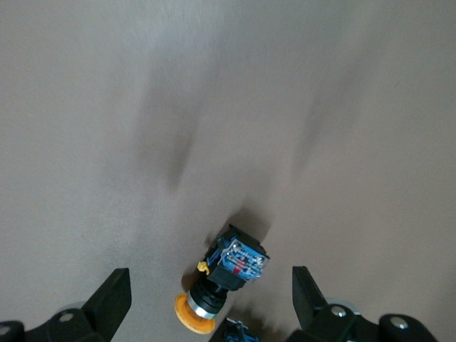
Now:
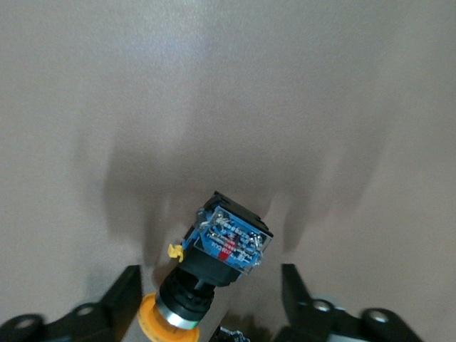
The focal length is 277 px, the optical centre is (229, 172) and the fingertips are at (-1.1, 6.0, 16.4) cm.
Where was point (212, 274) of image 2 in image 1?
[228, 282]
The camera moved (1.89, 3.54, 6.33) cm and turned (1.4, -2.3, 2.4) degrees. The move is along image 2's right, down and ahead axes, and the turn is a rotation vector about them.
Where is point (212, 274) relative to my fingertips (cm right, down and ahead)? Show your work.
Same point in image 1: (228, 282)
Lens distortion: small
Without the rotation = (228, 282) rotated by (-1.4, 2.3, -2.4) degrees = (244, 290)
Shift in x = 244 - 212 = 32 px
Pixels from centre = 244 - 229 = 15 px
Depth = (focal length * move right - pixels from centre * move ahead) / shift = (277 * 1.89 - 15 * 6.33) / 32 = (523.53 - 94.95) / 32 = 428.58 / 32 = 13.4 cm
Right of the camera = (x - centre x) * depth / focal length = (212 - 229) * 13.4 / 277 = -0.8 cm
Down from the camera = (y - centre y) * depth / focal length = (274 - 172) * 13.4 / 277 = 4.9 cm
Offset = (right, down, depth) - fingertips = (-0.8, 4.9, 13.4) - (-1.1, 6.0, 16.4) = (0.3, -1.1, -3.0) cm
Between the fingers? maybe
